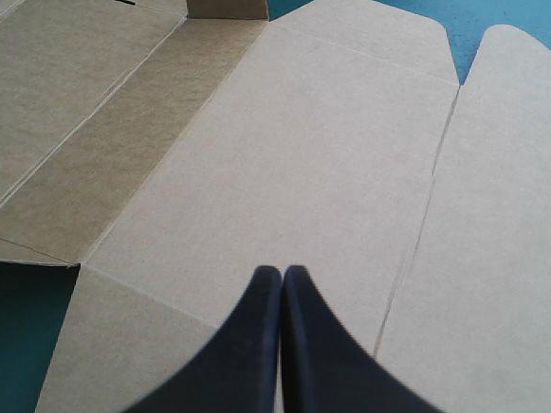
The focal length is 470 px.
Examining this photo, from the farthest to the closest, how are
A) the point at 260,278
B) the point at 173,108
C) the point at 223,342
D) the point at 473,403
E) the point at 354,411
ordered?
the point at 173,108, the point at 473,403, the point at 260,278, the point at 223,342, the point at 354,411

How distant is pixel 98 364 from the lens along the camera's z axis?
27.1 cm

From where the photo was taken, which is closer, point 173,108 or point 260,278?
point 260,278

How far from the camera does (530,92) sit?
399 mm

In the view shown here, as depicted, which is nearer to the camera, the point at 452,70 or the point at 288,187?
the point at 288,187

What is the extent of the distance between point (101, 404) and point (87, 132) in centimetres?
20.5

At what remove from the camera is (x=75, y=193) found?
1.100 ft

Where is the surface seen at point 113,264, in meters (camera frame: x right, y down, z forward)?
(-0.104, 0.037, 0.304)

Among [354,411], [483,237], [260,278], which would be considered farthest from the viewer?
[483,237]

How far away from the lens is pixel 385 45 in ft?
1.44

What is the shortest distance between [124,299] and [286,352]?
0.22 meters

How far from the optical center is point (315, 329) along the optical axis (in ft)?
0.29

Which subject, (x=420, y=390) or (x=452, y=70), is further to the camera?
(x=452, y=70)

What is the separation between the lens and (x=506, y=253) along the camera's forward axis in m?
0.31

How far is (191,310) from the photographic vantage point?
0.29 m

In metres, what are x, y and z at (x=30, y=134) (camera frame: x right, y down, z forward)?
(-0.191, -0.057, 0.366)

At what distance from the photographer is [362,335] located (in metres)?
0.28

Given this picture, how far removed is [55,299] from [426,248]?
0.777 ft

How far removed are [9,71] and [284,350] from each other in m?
0.41

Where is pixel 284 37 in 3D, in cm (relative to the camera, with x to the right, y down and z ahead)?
(0.9, -16.3, 44.1)

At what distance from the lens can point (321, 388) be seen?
70 millimetres
